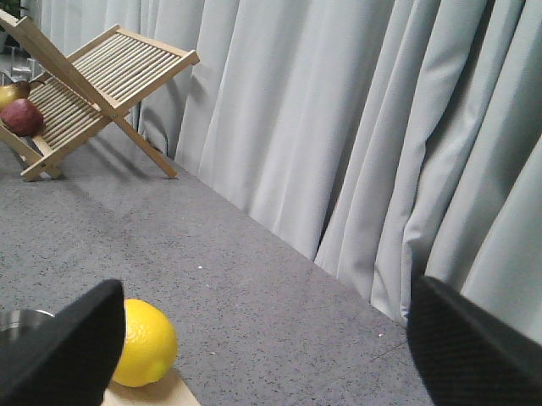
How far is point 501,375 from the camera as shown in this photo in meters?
0.076

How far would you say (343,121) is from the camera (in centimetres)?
65.3

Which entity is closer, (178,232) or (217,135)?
(178,232)

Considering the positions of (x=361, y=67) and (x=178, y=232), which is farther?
(x=178, y=232)

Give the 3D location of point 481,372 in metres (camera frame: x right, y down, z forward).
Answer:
(0.041, 0.035, 0.083)

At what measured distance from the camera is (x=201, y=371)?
423 millimetres

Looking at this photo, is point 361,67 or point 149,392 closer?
point 149,392

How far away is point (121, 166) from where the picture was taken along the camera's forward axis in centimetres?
91.1

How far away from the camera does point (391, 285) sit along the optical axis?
58.7cm

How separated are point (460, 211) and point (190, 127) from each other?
63.8cm

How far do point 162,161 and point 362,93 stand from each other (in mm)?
448

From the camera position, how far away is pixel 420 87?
1.711ft

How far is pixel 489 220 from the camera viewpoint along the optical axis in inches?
19.37

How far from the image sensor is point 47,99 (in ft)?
3.169

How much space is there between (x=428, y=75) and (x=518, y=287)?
0.886 feet

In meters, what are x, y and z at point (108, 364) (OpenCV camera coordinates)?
(-0.040, 0.042, 0.102)

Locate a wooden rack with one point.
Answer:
(94, 85)

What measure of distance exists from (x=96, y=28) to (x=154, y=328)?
1179 millimetres
